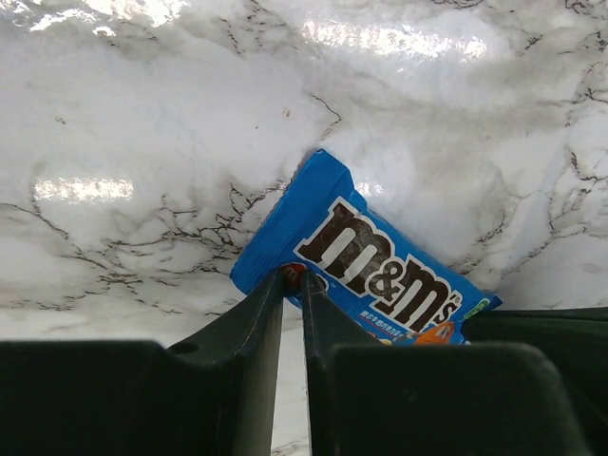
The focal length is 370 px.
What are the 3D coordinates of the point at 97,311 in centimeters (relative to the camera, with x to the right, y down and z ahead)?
(-8.3, 3.1, 14.7)

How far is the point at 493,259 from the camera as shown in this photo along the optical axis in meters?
0.190

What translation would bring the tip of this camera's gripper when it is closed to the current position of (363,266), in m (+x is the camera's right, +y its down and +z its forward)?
(0.030, -0.005, 0.003)

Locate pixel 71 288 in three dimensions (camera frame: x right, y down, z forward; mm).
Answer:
(-89, 21, 140)

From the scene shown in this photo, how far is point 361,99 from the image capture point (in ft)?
0.451

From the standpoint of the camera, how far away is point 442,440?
0.095 feet

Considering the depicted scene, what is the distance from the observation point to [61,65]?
0.110 metres

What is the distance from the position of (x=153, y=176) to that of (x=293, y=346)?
10.2 cm

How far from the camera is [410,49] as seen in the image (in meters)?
0.134

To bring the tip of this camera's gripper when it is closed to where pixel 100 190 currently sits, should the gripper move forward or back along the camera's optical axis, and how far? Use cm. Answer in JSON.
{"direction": "back", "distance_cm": 2.1}

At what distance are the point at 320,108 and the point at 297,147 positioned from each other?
16 mm

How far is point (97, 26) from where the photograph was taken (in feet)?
0.356

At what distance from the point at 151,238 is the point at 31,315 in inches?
2.18

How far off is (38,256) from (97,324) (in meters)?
0.035

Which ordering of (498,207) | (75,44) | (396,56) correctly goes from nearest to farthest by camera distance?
1. (75,44)
2. (396,56)
3. (498,207)

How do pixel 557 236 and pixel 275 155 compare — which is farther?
pixel 557 236

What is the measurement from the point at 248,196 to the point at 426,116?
7.7cm

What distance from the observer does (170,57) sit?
4.58 inches

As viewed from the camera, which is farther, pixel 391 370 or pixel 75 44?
pixel 75 44

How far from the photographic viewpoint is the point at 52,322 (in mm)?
144

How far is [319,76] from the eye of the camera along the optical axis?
13.0cm

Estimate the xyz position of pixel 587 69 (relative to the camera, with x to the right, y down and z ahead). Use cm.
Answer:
(11.9, -6.9, 15.6)

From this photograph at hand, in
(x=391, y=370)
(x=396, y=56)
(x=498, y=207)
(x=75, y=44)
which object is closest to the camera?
(x=391, y=370)

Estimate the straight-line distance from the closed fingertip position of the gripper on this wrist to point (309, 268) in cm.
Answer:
0.9

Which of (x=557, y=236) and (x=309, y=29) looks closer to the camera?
(x=309, y=29)

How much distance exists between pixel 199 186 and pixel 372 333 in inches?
3.77

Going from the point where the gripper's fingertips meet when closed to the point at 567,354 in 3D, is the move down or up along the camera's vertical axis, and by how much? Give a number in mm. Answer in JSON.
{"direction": "down", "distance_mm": 31}
